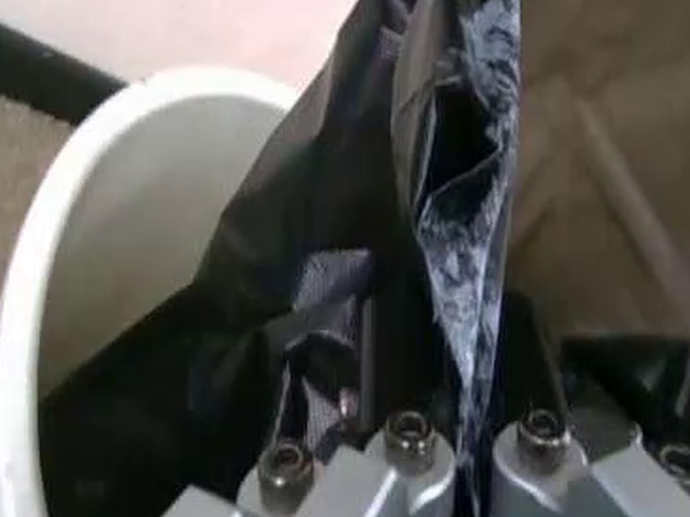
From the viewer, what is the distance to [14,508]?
6.80 inches

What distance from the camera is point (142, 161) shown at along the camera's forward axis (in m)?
0.28

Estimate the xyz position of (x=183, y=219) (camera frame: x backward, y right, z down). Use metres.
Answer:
(-0.322, -0.083, -0.015)

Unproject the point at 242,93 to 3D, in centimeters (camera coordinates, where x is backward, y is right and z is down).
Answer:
(-29.0, -4.7, -5.8)

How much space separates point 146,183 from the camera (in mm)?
291

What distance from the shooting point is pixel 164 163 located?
29.0cm

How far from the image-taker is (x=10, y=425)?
0.585ft

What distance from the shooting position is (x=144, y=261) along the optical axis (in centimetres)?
32.1

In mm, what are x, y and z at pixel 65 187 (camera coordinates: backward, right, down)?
(-225, -100, -19)

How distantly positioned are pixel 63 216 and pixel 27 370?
0.05 metres

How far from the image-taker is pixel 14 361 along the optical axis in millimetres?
186

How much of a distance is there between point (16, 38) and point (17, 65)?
2.0cm

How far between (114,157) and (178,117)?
0.03 meters

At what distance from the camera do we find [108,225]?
282 mm

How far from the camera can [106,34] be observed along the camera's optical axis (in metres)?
0.50
